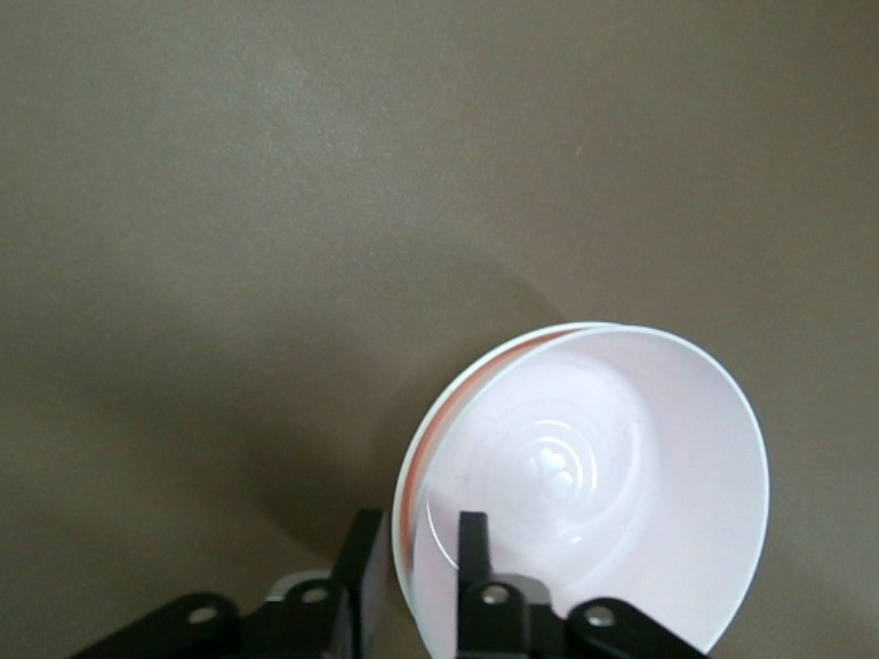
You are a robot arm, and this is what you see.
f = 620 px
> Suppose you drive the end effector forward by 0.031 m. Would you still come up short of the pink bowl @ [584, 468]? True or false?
true
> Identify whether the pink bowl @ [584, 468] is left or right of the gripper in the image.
right
